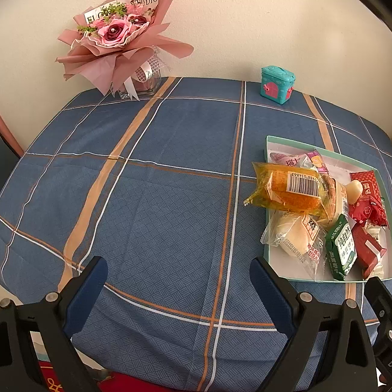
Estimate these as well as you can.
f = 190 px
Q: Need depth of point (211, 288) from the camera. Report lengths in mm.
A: 202 millimetres
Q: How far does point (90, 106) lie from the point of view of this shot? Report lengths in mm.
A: 474 millimetres
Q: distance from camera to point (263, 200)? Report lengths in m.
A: 0.203 metres
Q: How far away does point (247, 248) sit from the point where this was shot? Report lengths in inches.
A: 8.9 inches
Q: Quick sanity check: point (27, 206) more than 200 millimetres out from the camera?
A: yes
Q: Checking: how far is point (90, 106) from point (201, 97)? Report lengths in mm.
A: 354 millimetres
